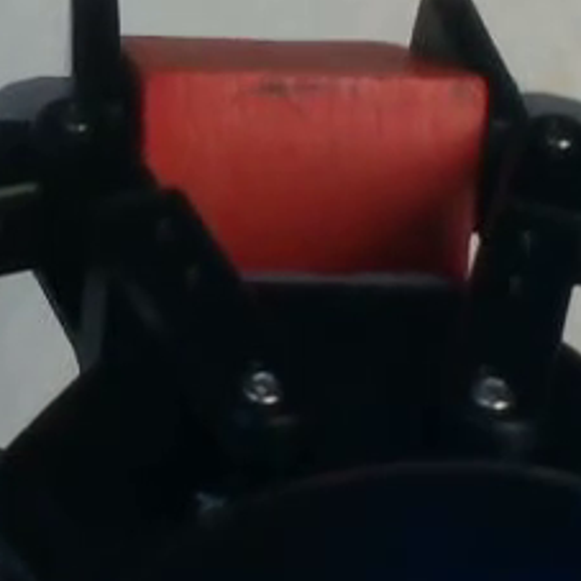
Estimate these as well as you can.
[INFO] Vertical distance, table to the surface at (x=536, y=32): 0.0cm
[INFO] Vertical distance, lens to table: 44.3cm
